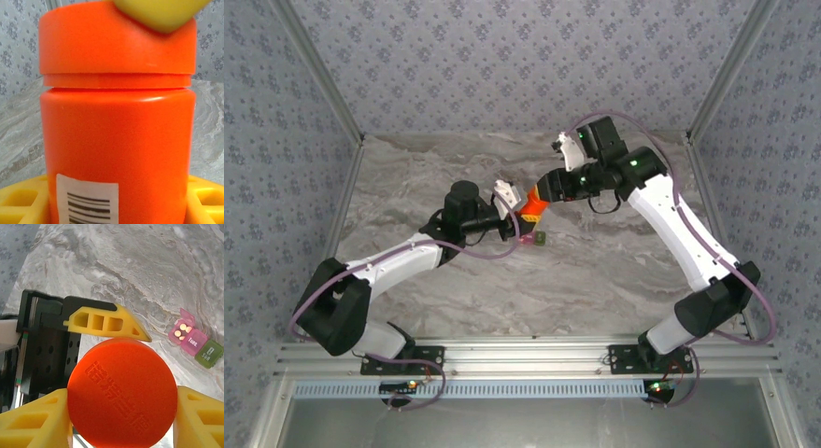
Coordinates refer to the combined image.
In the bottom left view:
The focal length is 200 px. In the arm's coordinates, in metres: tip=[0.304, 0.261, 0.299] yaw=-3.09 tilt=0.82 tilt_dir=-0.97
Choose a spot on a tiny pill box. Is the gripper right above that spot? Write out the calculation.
Tiny pill box: pixel (196, 343)
Spot straight below the gripper: (121, 400)
Error right in the picture ≈ -0.003 m
Error up in the picture ≈ 0.055 m
Picture right, in the arm's axes = (cos(yaw), sin(yaw)) = (cos(-3.09), sin(-3.09)) = (-0.999, -0.052)
Picture up, in the arm's axes = (-sin(yaw), cos(yaw)) = (0.052, -0.999)
Move = error right × picture right + error up × picture up = -0.003 × (-0.999, -0.052) + 0.055 × (0.052, -0.999) = (0.006, -0.055) m
New position = tip + move = (0.304, 0.261) + (0.006, -0.055) = (0.310, 0.206) m
Distance to move = √(0.006² + (-0.055)²) = 0.055 m
Lined up (within 0.02 m)? 0.055 ≥ 0.02, so no
